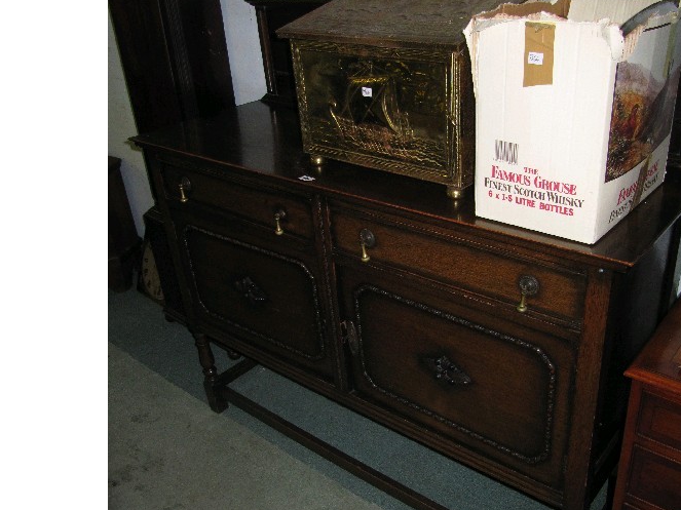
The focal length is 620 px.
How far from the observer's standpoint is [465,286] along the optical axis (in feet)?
4.76

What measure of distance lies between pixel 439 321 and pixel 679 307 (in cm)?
57

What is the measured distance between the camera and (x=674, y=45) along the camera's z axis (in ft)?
4.17

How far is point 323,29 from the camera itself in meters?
1.61

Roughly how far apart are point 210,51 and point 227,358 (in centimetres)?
138

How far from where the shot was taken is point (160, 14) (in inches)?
98.1

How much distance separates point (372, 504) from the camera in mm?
2163

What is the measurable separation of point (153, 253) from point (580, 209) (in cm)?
244

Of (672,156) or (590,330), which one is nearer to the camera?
(590,330)

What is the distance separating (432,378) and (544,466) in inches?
14.6

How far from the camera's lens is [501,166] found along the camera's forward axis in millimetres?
1269

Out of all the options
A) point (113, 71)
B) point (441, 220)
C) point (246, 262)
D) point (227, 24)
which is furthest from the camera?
point (113, 71)

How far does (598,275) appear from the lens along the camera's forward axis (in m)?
1.21

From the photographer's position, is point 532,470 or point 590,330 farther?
point 532,470

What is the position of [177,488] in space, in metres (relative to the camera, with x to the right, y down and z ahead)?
(-0.60, 0.87, 2.34)

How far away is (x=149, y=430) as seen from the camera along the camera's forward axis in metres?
2.64

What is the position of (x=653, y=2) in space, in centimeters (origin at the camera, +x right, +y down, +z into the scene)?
(65, -53, 128)

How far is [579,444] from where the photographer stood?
142 centimetres

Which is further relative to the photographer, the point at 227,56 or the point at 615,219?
the point at 227,56

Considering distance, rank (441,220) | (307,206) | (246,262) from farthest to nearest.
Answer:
1. (246,262)
2. (307,206)
3. (441,220)

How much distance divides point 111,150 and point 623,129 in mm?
3173

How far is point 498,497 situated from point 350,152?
1.32 metres

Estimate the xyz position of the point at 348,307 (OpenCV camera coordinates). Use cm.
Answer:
(2, 15, 181)
